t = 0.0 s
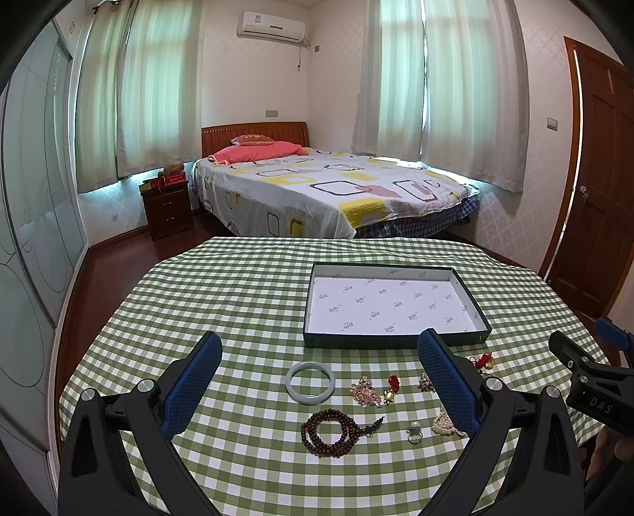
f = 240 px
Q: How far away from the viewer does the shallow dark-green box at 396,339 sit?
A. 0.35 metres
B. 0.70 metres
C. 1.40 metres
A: A
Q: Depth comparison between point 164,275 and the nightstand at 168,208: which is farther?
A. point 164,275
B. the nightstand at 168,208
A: B
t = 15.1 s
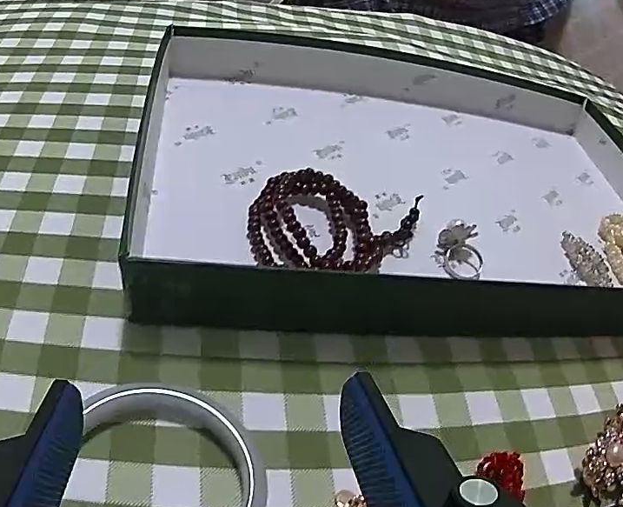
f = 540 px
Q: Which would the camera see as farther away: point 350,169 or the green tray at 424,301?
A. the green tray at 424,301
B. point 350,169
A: B
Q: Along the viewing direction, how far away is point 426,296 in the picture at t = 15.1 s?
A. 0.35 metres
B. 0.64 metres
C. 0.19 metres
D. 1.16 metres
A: C
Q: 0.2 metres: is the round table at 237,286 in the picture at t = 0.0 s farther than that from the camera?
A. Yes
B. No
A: A
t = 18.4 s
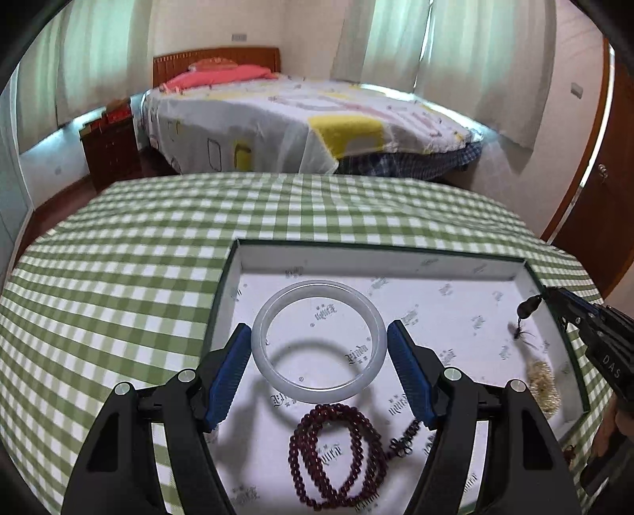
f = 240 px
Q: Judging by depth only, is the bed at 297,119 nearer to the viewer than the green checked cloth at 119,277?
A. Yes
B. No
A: B
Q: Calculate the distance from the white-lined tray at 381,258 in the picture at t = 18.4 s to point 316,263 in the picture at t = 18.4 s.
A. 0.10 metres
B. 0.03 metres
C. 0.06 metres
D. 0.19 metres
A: C
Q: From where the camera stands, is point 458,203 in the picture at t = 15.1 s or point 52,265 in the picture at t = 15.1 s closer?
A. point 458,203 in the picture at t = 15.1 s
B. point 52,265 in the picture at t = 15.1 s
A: B
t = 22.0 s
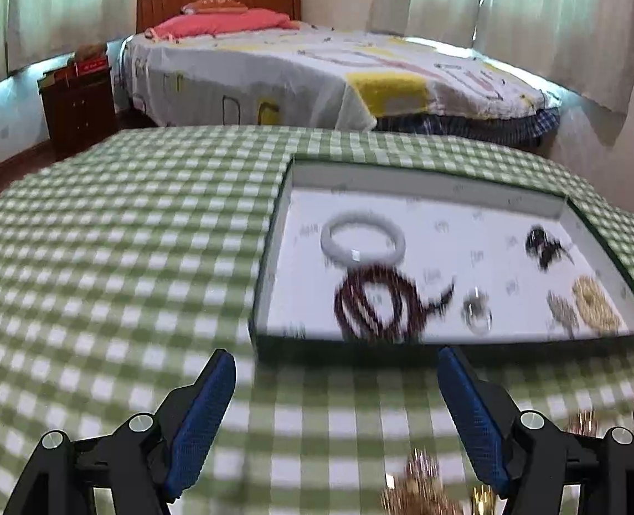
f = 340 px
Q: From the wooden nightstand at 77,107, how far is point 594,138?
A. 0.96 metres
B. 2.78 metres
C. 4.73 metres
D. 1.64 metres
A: B
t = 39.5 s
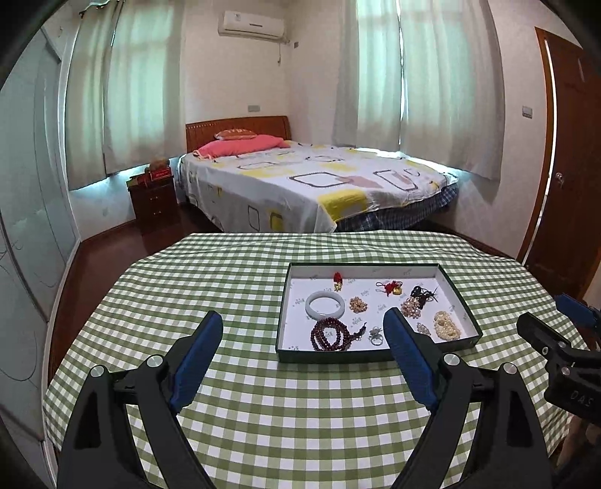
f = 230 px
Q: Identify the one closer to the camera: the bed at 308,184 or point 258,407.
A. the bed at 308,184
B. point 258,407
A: B
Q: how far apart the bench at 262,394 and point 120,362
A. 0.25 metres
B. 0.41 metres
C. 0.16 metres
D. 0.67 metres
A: A
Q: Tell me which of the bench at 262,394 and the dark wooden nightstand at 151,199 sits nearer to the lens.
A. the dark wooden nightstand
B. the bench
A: B
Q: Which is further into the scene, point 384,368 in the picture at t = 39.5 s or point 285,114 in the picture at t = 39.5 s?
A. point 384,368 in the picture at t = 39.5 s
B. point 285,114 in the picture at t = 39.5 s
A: B
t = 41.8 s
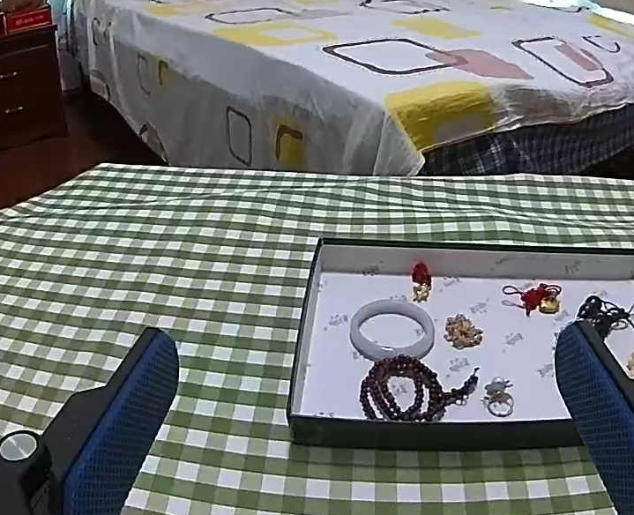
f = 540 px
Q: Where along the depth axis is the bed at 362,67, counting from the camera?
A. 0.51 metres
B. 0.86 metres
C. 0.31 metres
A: B
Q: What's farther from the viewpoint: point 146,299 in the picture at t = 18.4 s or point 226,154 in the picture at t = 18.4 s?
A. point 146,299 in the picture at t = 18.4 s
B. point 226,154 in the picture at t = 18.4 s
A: B
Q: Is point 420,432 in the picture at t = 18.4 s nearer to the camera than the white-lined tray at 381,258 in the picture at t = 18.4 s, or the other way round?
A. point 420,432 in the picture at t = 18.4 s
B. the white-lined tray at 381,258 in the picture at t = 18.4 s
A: A
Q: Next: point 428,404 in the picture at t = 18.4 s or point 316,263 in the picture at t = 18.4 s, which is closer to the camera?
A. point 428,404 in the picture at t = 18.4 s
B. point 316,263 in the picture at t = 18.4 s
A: A
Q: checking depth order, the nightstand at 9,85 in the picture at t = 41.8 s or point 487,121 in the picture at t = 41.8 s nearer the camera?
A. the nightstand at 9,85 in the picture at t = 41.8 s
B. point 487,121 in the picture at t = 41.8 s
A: B
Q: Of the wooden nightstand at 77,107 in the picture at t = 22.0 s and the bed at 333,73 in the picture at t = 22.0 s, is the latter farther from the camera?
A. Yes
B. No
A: B
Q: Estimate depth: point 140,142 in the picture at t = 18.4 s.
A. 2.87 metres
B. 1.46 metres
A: B
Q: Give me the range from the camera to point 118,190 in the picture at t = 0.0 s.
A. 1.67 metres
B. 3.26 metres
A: A
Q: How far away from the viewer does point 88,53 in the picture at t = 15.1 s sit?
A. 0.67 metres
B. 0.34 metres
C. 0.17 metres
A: B
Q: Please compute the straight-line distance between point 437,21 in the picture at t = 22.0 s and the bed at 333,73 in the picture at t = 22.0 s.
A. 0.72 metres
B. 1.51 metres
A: B
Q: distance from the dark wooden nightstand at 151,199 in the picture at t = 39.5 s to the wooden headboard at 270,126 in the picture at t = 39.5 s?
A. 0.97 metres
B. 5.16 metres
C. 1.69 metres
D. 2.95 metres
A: C
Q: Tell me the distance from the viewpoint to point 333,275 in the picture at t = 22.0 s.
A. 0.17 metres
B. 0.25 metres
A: B
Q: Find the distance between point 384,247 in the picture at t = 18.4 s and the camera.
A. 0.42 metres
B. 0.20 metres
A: B
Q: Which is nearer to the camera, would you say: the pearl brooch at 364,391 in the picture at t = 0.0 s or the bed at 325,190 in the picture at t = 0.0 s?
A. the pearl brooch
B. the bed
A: A
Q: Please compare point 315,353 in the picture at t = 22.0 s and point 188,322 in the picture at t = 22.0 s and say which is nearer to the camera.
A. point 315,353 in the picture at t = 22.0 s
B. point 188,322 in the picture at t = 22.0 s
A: A
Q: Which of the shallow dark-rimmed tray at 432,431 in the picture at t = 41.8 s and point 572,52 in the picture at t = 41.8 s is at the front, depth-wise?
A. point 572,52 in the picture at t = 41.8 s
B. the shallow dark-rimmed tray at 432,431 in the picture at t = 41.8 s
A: B
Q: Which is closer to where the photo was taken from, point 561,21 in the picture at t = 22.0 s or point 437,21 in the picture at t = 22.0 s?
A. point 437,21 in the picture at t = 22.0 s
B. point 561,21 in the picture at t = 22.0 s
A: B
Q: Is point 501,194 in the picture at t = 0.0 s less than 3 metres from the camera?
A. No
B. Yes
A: B
